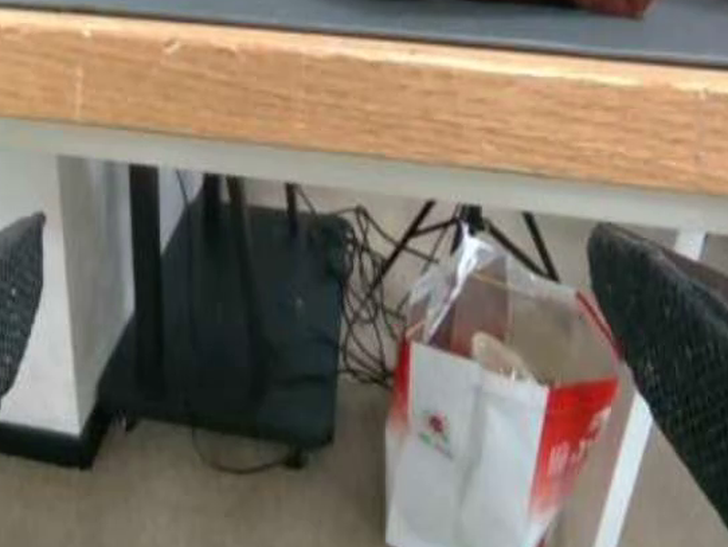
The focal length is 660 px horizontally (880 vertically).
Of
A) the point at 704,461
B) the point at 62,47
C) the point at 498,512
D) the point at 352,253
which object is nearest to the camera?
the point at 704,461

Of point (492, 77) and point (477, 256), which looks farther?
point (477, 256)

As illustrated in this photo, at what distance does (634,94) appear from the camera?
0.556 ft

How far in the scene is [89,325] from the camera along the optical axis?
1.04 metres

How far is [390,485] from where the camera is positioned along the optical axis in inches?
39.60

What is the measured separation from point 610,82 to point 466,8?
0.05 m

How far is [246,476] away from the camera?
3.583ft

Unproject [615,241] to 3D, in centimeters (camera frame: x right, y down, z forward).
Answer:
(4.4, -0.5, 12.3)

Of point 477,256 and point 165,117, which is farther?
point 477,256

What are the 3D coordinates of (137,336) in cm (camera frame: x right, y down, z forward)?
(-40.6, 8.7, 113.3)

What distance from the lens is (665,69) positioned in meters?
0.18

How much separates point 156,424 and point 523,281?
2.169 feet

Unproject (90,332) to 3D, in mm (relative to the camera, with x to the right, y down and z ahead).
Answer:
(-462, 77, 1055)

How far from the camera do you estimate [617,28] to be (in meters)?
0.20

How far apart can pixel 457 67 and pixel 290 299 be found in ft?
3.87

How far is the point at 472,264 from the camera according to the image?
45.09 inches

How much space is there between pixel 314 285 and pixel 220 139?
120.6cm

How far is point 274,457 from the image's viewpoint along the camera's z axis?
1131 mm

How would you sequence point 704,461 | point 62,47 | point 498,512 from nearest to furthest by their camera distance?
point 704,461 → point 62,47 → point 498,512

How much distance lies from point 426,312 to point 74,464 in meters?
0.62

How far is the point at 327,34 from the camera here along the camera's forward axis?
176 millimetres

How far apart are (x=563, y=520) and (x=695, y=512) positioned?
29.2 centimetres
